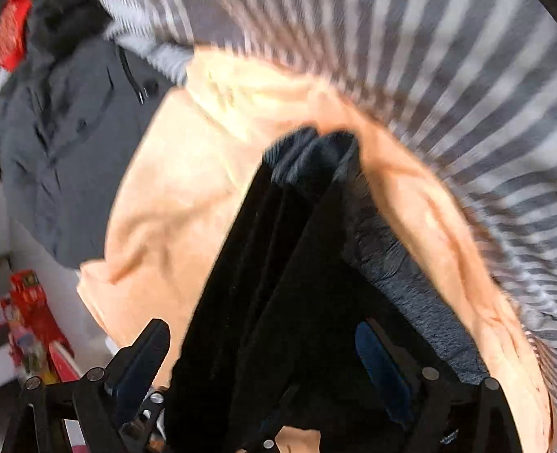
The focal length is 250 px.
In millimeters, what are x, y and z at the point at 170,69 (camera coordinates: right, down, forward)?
(-121, -188, 232)

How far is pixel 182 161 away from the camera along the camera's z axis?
22.7cm

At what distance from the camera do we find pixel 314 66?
0.515 ft

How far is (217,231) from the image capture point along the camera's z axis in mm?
225

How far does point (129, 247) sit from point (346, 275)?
0.24 meters

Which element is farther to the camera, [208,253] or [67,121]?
[67,121]

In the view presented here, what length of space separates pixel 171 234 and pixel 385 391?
0.23 metres

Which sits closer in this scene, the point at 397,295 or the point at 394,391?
the point at 394,391

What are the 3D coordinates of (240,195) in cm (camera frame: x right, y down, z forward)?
(-3.3, -2.7, 21.5)

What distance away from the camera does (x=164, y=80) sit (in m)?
0.23

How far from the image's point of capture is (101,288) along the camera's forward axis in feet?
1.01

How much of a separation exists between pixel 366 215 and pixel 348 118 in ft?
0.25

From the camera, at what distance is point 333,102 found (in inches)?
6.93

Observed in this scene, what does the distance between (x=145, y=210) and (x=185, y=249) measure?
0.06 m

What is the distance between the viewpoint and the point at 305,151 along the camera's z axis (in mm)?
173

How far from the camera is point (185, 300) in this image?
23.8cm

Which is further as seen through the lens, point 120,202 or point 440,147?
point 120,202
